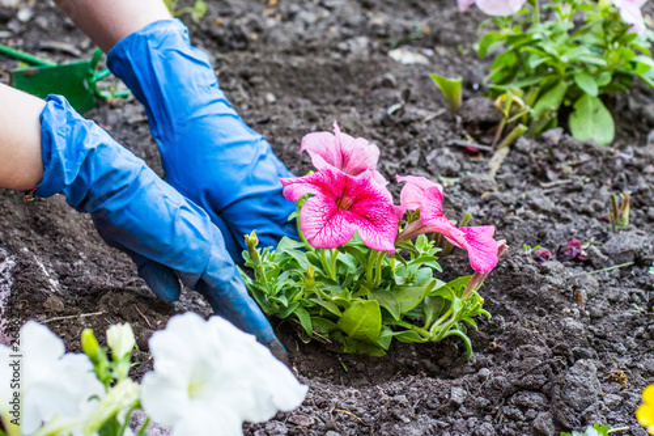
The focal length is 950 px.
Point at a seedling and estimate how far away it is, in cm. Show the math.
Location: (369, 255)
Edges: (249, 235), (487, 313)
Size in the image = √((487 - 249)² + (313 - 235)²) = 250 px
True size ≈ 16.9 cm
Depth = focal length × true size / size in the image = 950 × 16.9 / 250 = 64.2 cm
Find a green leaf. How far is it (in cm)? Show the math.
Location: (591, 121)
Edges: (577, 100), (610, 143)
Size in the image = √((610 - 577)² + (143 - 100)²) = 54 px
True size ≈ 5.1 cm
Depth = focal length × true size / size in the image = 950 × 5.1 / 54 = 89.7 cm
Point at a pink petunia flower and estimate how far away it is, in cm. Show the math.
Location: (343, 210)
Edges: (281, 183), (396, 229)
Size in the image = √((396 - 281)² + (229 - 183)²) = 124 px
True size ≈ 7.8 cm
Depth = focal length × true size / size in the image = 950 × 7.8 / 124 = 59.8 cm
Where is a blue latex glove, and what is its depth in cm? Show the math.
Location: (143, 216)
Edges: (41, 119), (281, 347)
Size in the image = √((281 - 41)² + (347 - 119)²) = 331 px
True size ≈ 22.0 cm
Depth = focal length × true size / size in the image = 950 × 22.0 / 331 = 63.1 cm
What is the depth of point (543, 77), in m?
0.906
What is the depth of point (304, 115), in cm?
90.6
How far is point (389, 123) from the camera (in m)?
0.895
